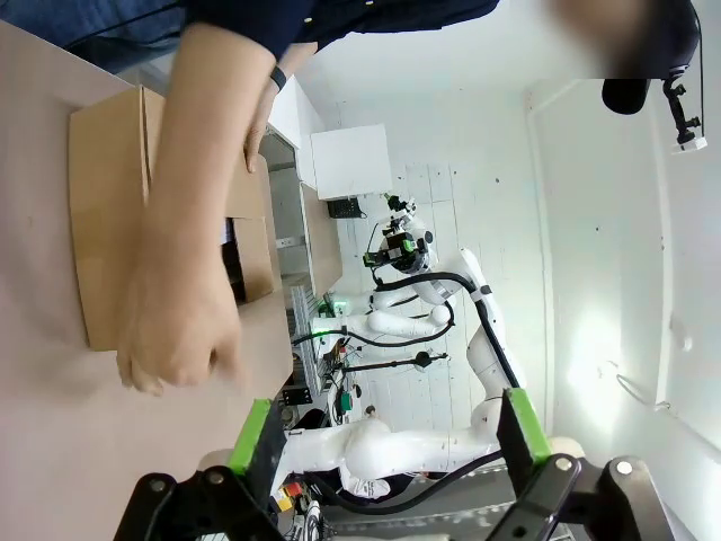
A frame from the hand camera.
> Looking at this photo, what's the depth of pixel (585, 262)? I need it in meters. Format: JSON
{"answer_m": 2.376}
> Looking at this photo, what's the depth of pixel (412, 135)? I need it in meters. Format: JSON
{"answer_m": 2.996}
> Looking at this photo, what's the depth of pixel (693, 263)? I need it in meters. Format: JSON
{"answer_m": 1.362}
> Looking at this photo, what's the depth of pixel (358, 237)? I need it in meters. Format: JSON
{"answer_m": 3.221}
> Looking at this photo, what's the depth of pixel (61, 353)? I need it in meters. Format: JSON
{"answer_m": 0.300}
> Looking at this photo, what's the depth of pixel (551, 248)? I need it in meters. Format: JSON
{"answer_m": 2.887}
